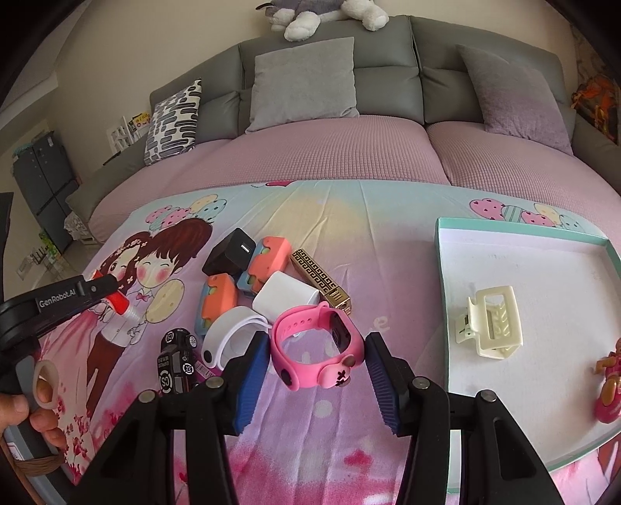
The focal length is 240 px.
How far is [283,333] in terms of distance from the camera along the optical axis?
0.438 ft

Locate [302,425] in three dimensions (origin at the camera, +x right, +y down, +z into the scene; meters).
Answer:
(-0.009, 0.106, 0.144)

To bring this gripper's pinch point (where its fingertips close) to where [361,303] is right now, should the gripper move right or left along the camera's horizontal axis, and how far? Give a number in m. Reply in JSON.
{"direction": "right", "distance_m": 0.040}

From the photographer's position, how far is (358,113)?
25.20 inches

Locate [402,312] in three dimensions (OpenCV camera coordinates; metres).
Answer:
(0.073, 0.031, 0.187)

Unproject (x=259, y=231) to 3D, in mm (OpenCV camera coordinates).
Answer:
(-71, -55, 297)

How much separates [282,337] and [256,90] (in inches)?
36.17

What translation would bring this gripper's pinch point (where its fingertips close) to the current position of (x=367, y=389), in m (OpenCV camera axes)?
(0.037, 0.045, 0.024)

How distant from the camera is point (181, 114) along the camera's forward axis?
2.571ft

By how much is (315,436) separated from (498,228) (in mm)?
253

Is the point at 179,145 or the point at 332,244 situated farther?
the point at 179,145

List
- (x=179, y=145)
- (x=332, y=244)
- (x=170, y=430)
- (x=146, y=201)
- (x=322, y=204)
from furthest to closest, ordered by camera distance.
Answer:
(x=179, y=145), (x=146, y=201), (x=322, y=204), (x=332, y=244), (x=170, y=430)

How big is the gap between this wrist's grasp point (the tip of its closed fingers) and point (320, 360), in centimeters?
5.6

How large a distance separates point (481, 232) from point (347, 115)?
0.642 m

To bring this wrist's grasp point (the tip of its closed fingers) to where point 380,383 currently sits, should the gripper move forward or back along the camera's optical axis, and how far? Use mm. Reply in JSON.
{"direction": "back", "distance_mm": 40}

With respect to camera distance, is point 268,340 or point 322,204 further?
point 322,204

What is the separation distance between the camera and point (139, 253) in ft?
1.071

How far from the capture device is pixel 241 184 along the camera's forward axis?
1.419 feet

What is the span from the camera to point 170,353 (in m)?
0.162

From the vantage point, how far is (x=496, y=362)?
13.4 centimetres

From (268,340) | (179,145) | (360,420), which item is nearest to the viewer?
(268,340)

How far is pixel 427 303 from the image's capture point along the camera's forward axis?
7.34 inches

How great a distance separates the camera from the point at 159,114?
2.632 feet

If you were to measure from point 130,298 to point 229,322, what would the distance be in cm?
23.1

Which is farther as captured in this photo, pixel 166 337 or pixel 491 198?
pixel 491 198

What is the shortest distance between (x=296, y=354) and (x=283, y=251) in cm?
10.7

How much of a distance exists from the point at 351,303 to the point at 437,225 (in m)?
0.110
